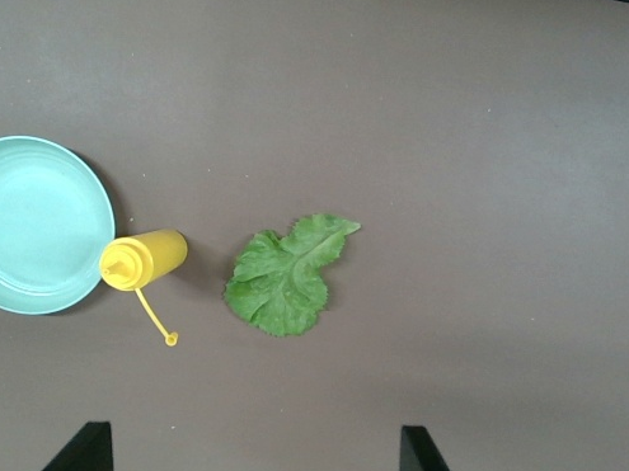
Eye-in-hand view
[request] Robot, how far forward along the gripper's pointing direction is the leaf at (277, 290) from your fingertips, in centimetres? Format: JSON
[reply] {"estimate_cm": 39.6}
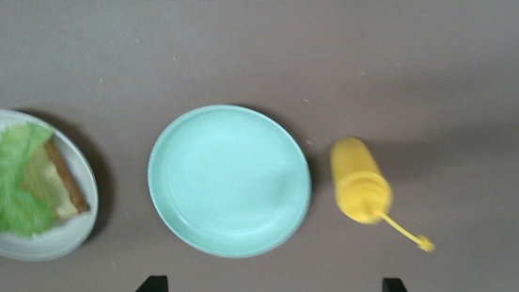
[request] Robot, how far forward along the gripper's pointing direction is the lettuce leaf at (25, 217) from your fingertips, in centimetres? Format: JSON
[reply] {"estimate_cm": 29.0}
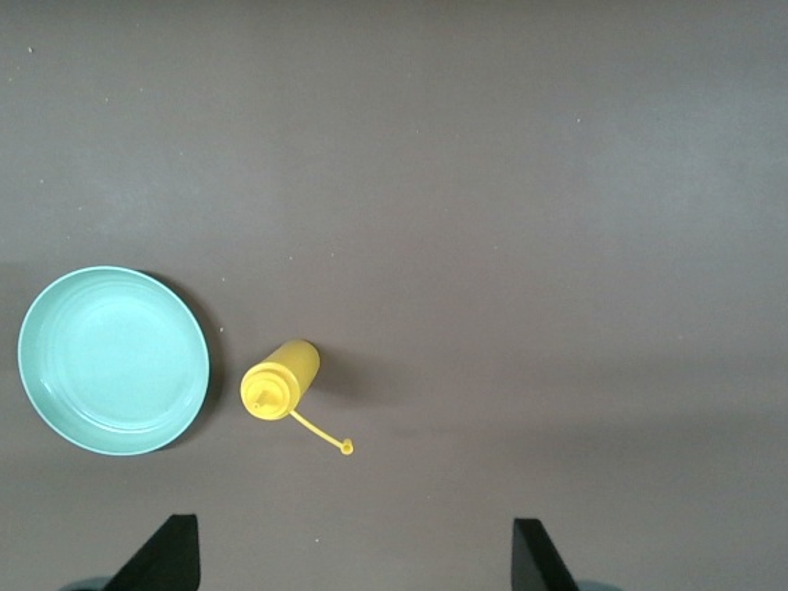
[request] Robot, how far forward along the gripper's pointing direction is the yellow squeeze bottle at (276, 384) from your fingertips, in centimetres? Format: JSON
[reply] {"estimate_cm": 25.6}
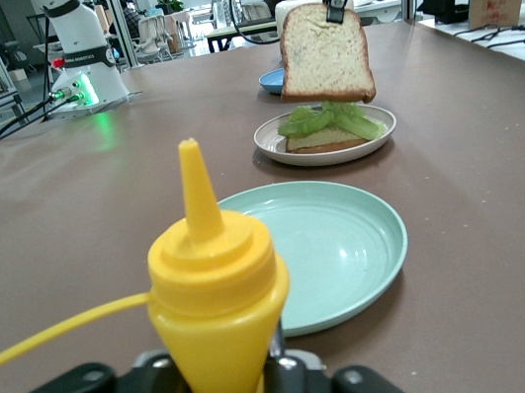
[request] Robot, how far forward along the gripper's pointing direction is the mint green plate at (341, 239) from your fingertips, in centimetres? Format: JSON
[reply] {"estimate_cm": 17.4}
